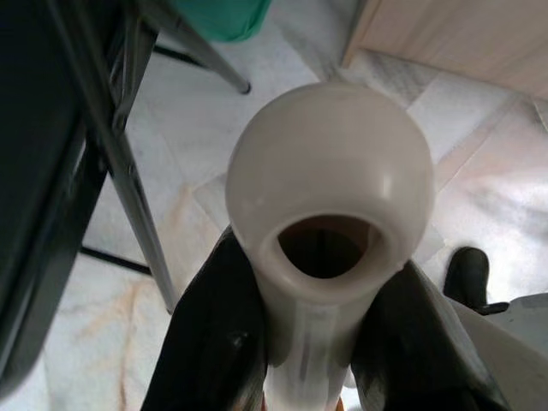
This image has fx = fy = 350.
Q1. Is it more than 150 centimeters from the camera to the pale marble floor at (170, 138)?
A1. No

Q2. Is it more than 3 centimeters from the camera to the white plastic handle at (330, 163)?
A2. Yes

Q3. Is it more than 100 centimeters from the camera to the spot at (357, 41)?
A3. No

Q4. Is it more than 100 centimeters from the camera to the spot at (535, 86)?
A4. No

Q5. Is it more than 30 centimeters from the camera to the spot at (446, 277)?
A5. Yes

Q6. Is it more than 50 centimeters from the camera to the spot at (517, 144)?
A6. Yes

